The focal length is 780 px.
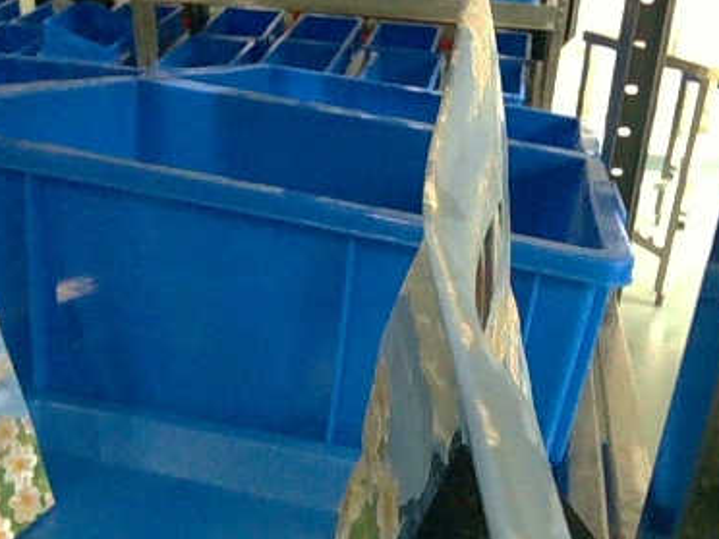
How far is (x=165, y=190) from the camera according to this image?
1.383ft

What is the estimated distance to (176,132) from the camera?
31.60 inches

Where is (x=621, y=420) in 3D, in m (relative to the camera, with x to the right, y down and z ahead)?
(0.182, 0.105, 0.525)

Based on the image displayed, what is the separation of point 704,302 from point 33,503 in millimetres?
344

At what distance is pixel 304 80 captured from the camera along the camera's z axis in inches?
40.96

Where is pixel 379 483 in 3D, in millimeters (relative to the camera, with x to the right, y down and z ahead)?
(4, 39, 141)

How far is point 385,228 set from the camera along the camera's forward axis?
40.1 centimetres

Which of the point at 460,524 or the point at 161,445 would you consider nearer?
the point at 460,524

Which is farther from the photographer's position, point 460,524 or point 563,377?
point 563,377

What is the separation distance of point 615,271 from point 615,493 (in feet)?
0.502

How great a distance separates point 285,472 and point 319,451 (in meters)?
0.023

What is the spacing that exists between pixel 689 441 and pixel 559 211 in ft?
1.626

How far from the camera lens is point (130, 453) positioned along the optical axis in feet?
1.533

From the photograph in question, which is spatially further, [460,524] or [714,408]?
[714,408]

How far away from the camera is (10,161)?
43.9cm

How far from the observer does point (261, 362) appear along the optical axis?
450 millimetres

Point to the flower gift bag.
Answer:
(437, 453)

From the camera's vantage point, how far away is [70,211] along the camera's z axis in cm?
44.6
